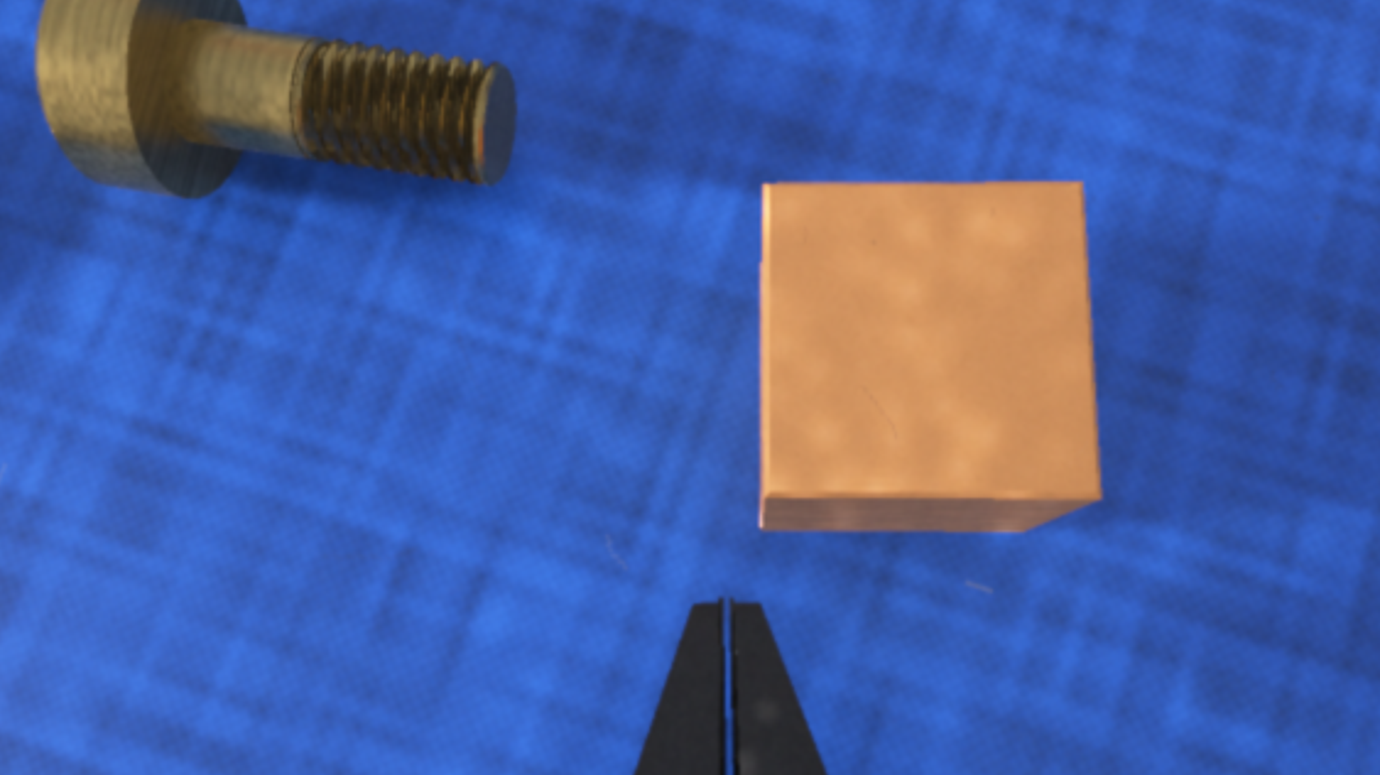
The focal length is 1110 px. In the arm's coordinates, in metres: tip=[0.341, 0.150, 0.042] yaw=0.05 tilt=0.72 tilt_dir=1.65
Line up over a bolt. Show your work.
Bolt: pixel (253, 91)
Where the gripper would land, going straight down: (731, 629)
Offset right in the picture ≈ -0.072 m
Offset up in the picture ≈ 0.082 m
Picture right, in the arm's axes = (cos(yaw), sin(yaw)) = (cos(0.05), sin(0.05)) = (0.999, 0.050)
Picture up, in the arm's axes = (-sin(yaw), cos(yaw)) = (-0.050, 0.999)
Move = offset right × picture right + offset up × picture up = -0.072 × (0.999, 0.050) + 0.082 × (-0.050, 0.999) = (-0.076, 0.078) m
Goal = tip + move = (0.341, 0.150) + (-0.076, 0.078) = (0.265, 0.228) m
Distance to move = √((-0.076)² + 0.078²) = 0.109 m
Already lined up (within 0.02 m)? 0.109 ≥ 0.02, so no
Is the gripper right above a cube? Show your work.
Cube: pixel (927, 356)
Where the gripper would land, going straight down: (731, 629)
Offset right in the picture ≈ 0.027 m
Offset up in the picture ≈ 0.034 m
Picture right, in the arm's axes = (cos(yaw), sin(yaw)) = (cos(0.05), sin(0.05)) = (0.999, 0.050)
Picture up, in the arm's axes = (-sin(yaw), cos(yaw)) = (-0.050, 0.999)
Move = offset right × picture right + offset up × picture up = 0.027 × (0.999, 0.050) + 0.034 × (-0.050, 0.999) = (0.025, 0.035) m
Goal = tip + move = (0.341, 0.150) + (0.025, 0.035) = (0.366, 0.185) m
Distance to move = √(0.025² + 0.035²) = 0.043 m
Lined up (within 0.02 m)? 0.043 ≥ 0.02, so no
